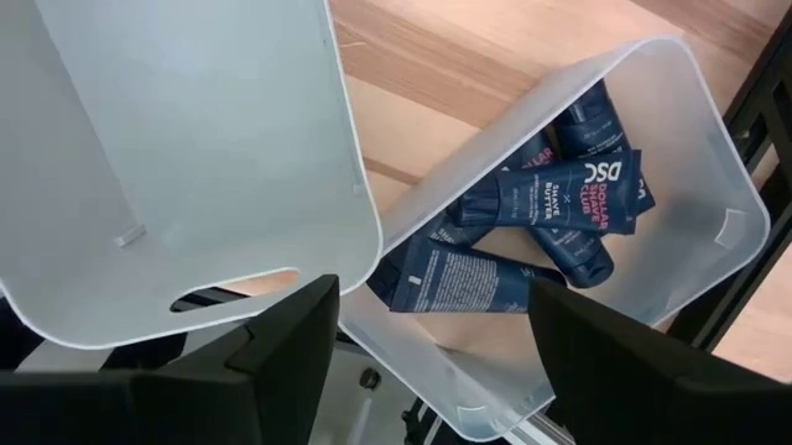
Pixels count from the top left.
<question>Would a person facing the camera need to reach to their right to get the translucent white plastic bin near column 699, row 236?</question>
<answer>No</answer>
<question>Which way must the camera pan, right or left, for the translucent white plastic bin near column 699, row 236 to arrive at the middle of the frame?</question>
<answer>Right</answer>
